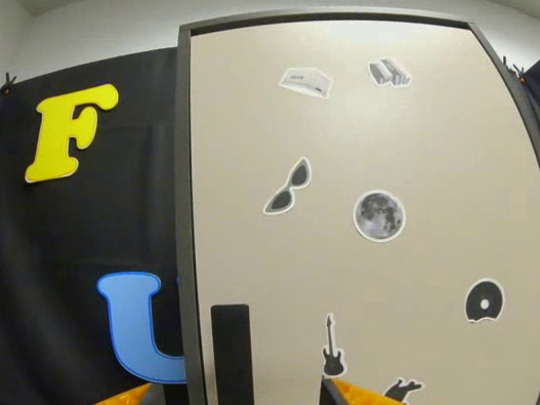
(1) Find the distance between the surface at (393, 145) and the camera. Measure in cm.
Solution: 27.8 cm
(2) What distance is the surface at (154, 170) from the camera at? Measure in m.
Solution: 0.748 m
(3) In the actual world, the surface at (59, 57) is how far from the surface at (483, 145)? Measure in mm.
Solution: 1606 mm
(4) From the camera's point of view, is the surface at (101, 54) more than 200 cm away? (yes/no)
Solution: No
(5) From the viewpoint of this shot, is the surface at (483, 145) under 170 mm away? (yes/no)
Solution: No
